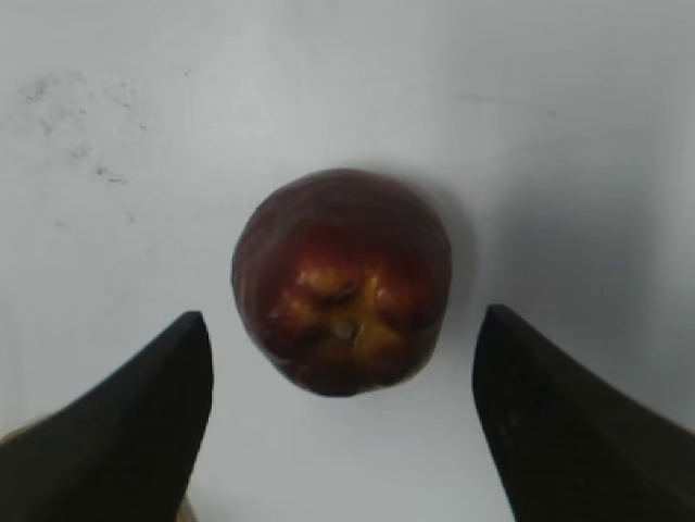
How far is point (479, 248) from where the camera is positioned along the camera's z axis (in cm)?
19.9

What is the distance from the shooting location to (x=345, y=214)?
0.488ft

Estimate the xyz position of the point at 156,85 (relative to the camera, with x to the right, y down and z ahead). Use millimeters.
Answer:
(-70, -56, 193)

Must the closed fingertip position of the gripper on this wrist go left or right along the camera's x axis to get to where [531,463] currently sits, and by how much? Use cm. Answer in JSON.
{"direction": "right", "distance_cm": 3.3}

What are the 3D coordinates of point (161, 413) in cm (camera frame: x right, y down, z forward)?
(-3.2, 2.9, 9.0)

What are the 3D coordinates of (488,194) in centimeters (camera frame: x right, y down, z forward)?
(5.0, -1.7, 19.4)

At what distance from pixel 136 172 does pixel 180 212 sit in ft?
0.072

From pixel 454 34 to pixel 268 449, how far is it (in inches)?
7.00

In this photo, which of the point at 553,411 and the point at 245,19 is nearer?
the point at 553,411

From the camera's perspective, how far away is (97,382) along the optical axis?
22.3 cm

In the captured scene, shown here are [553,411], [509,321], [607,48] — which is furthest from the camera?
[607,48]

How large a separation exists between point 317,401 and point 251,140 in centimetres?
10.8

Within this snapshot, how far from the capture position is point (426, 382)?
0.213m

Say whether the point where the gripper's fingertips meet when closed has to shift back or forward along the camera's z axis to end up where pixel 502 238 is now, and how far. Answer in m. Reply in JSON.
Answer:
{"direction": "forward", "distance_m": 0.076}

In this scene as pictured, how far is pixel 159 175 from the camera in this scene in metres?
0.201

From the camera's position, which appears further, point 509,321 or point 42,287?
point 42,287

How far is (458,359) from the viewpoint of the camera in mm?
209

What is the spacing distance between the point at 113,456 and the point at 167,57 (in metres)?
0.156

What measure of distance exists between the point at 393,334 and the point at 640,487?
0.261ft

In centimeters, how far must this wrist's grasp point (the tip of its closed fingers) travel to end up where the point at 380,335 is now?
1.9

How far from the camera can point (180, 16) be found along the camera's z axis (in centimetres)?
18.8

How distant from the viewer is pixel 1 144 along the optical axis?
202 millimetres

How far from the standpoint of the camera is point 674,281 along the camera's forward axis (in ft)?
0.644

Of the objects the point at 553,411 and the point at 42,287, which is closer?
the point at 553,411

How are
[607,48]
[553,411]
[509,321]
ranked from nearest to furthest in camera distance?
1. [553,411]
2. [509,321]
3. [607,48]

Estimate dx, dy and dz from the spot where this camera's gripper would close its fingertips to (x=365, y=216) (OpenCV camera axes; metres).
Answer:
(0.006, -0.032, 0.028)

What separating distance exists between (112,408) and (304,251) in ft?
0.223
